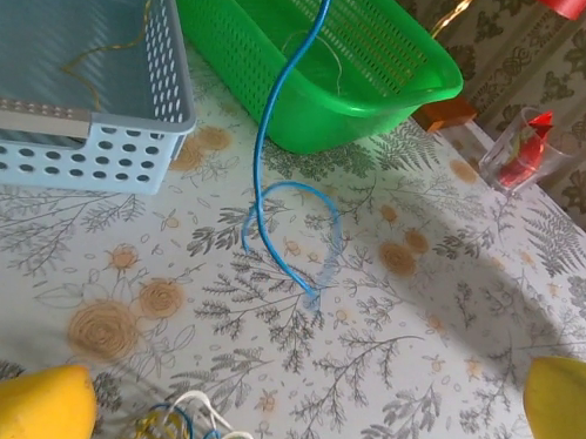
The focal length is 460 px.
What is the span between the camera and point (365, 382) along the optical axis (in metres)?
0.33

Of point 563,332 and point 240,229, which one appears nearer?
point 240,229

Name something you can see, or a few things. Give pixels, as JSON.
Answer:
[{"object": "blue cable", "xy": [268, 112]}]

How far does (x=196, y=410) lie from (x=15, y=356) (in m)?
0.10

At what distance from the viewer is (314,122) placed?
0.40 metres

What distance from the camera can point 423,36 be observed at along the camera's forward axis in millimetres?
533

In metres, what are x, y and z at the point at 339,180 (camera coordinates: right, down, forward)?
(0.048, -0.040, 0.463)

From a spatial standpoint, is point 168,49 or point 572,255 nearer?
point 168,49

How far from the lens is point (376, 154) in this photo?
0.52m

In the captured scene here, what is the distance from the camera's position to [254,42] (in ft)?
1.26

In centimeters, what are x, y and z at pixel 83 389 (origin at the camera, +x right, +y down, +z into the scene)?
(-4.2, 3.4, 9.3)

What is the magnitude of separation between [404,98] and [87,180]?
0.28 metres

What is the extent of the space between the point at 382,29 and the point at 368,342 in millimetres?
394

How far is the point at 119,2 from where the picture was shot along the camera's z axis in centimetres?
48.0

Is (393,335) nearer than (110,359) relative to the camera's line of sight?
No

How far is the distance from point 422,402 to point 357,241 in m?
0.15

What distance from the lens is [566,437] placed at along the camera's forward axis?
0.08 meters

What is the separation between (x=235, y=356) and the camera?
0.991 ft
